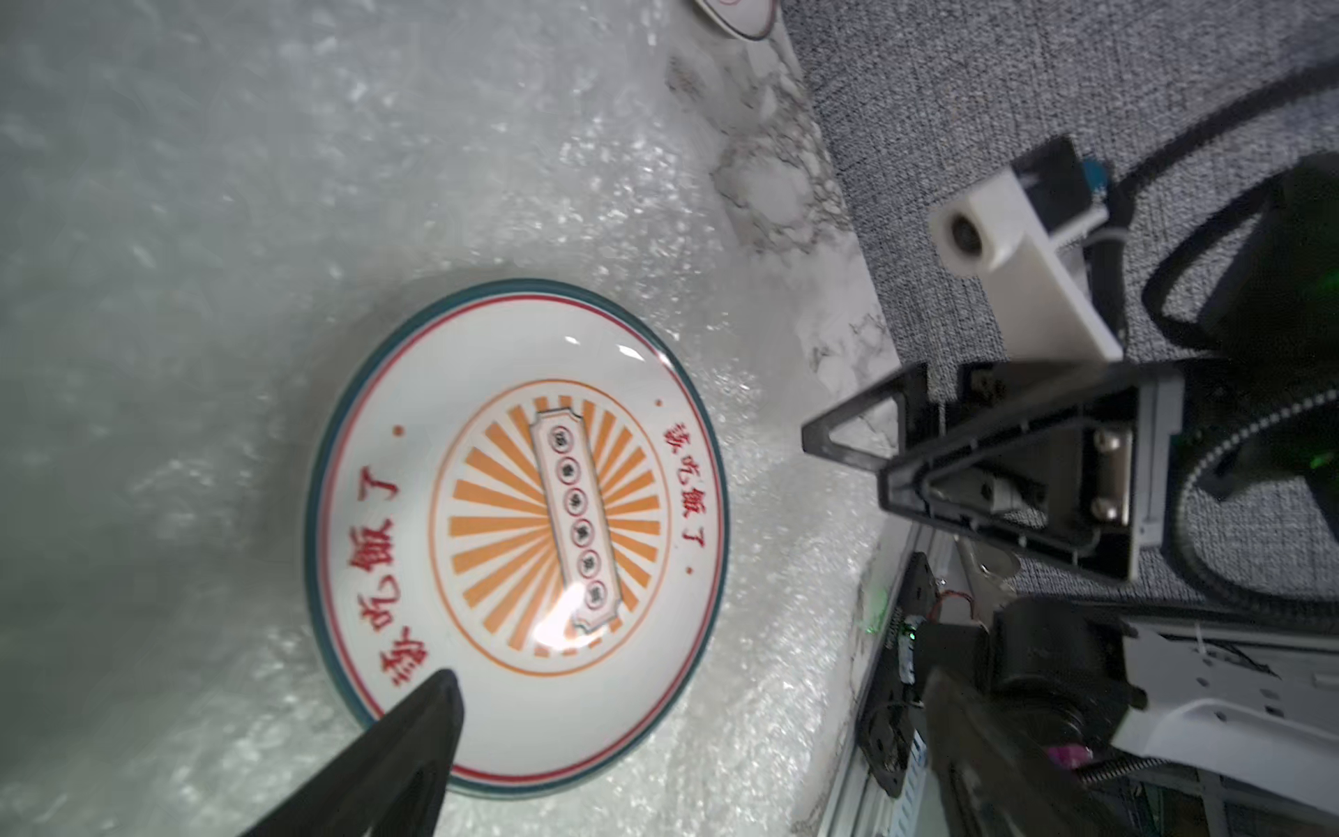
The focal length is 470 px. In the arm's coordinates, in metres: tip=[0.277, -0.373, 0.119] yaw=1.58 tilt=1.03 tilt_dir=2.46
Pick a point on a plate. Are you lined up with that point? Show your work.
Plate: pixel (518, 515)
Going straight down, the gripper lands at: (465, 632)
Error right in the image ≈ 0.015 m
Error up in the image ≈ 0.039 m
Image right, in the arm's axes = (cos(yaw), sin(yaw)) = (cos(1.58), sin(1.58)) = (-0.009, 1.000)
Image up, in the arm's axes = (-sin(yaw), cos(yaw)) = (-1.000, -0.009)
Move = error right * image right + error up * image up = 0.015 * (-0.009, 1.000) + 0.039 * (-1.000, -0.009) = (-0.039, 0.015) m
New position = tip + move = (0.277, -0.373) + (-0.039, 0.015) = (0.238, -0.358) m
Distance to move = sqrt((-0.039)^2 + 0.015^2) = 0.042 m
Lined up (within 0.02 m)? 0.042 >= 0.02, so no
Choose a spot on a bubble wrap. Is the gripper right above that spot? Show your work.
Bubble wrap: pixel (272, 169)
Going straight down, the gripper lands at: (465, 632)
Error right in the image ≈ -0.075 m
Error up in the image ≈ 0.132 m
Image right, in the arm's axes = (cos(yaw), sin(yaw)) = (cos(1.58), sin(1.58)) = (-0.009, 1.000)
Image up, in the arm's axes = (-sin(yaw), cos(yaw)) = (-1.000, -0.009)
Move = error right * image right + error up * image up = -0.075 * (-0.009, 1.000) + 0.132 * (-1.000, -0.009) = (-0.131, -0.076) m
New position = tip + move = (0.277, -0.373) + (-0.131, -0.076) = (0.146, -0.449) m
Distance to move = sqrt((-0.131)^2 + (-0.076)^2) = 0.151 m
Lined up (within 0.02 m)? 0.151 >= 0.02, so no
